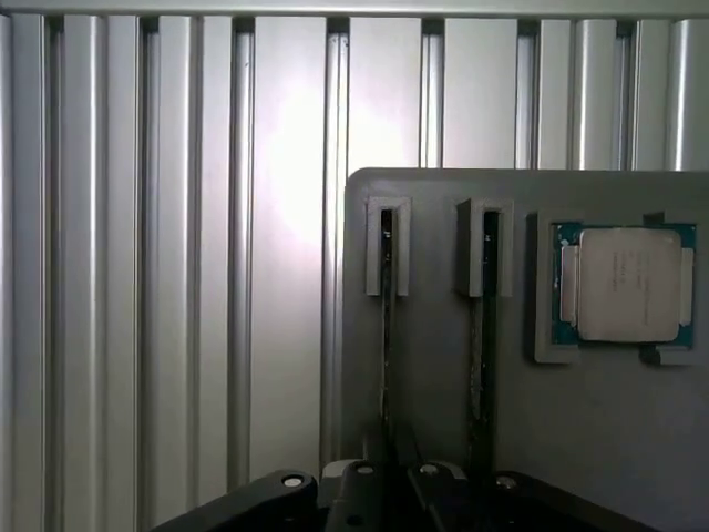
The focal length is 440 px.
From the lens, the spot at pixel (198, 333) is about 18.7 cm away.
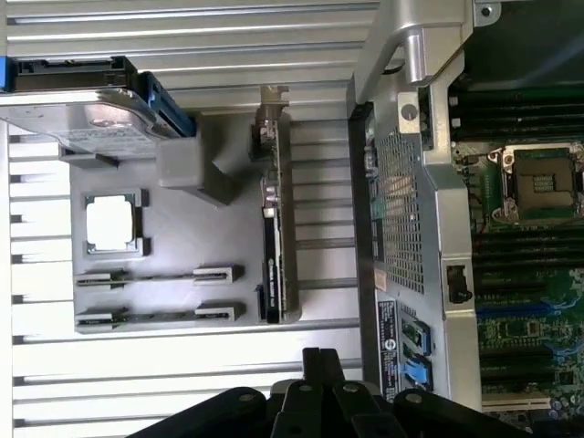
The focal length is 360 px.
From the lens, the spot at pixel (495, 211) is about 33.9 cm away.
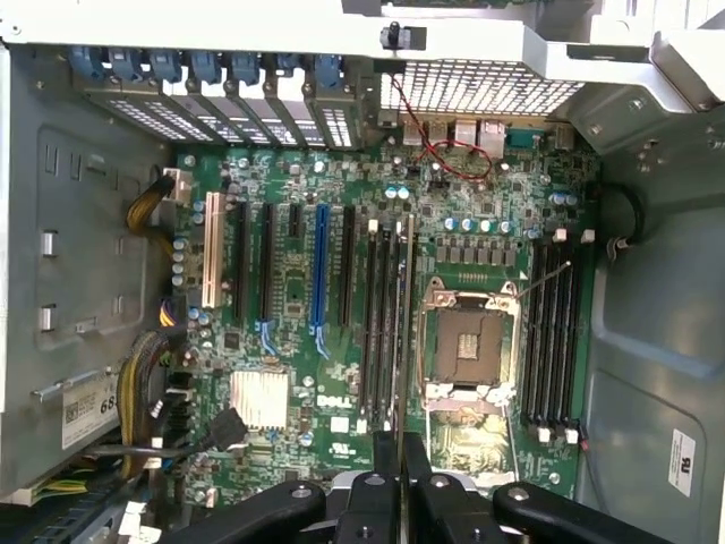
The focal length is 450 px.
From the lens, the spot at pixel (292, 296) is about 34.7 cm away.
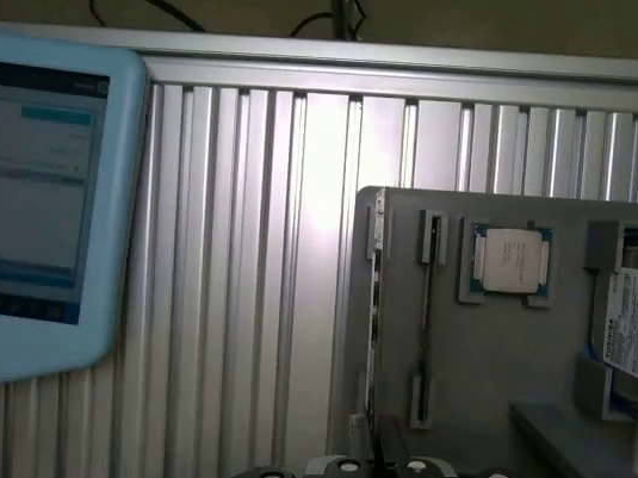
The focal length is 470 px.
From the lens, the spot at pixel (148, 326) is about 34.3 cm away.
